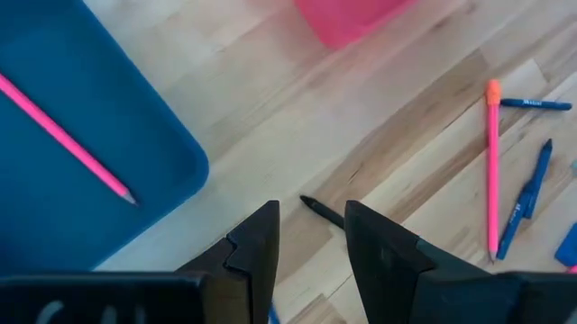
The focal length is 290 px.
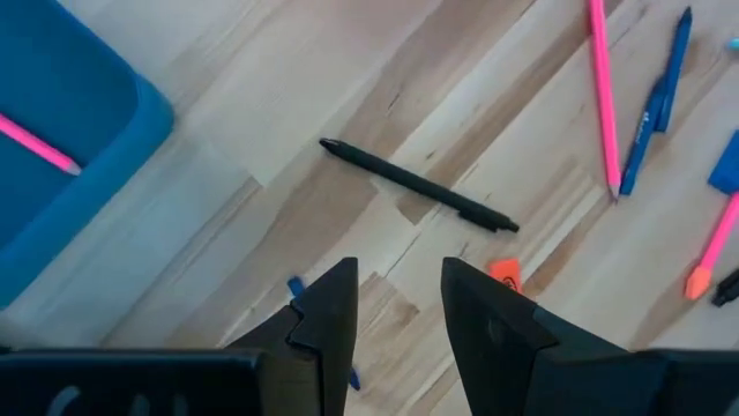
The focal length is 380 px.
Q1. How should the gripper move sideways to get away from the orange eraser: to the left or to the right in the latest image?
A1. left

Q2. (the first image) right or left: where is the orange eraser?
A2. right

